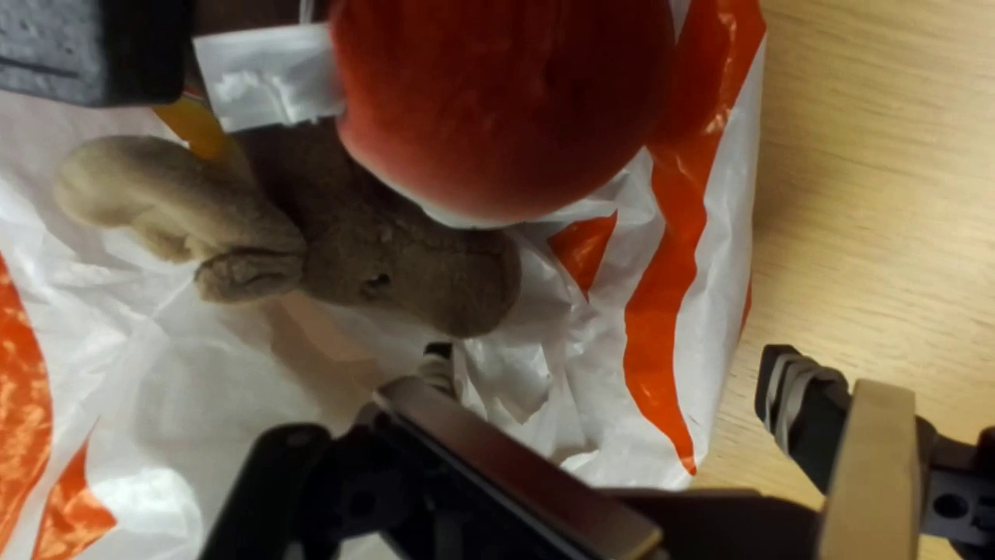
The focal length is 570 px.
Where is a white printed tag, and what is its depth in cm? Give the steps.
Location: (267, 67)
Endpoints: (205, 86), (335, 68)
Size in pixels = sqrt((335 - 205)^2 + (86 - 68)^2) = 131 px
Real size: about 2.4 cm
Distance from the camera = focal length * real size / size in pixels = 570 * 2.4 / 131 = 10.4 cm
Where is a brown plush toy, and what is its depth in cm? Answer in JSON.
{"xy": [288, 222], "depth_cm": 14.7}
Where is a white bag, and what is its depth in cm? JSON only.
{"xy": [191, 370], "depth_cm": 15.3}
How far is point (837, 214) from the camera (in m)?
0.180
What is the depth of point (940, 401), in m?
0.193
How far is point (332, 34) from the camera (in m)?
0.108
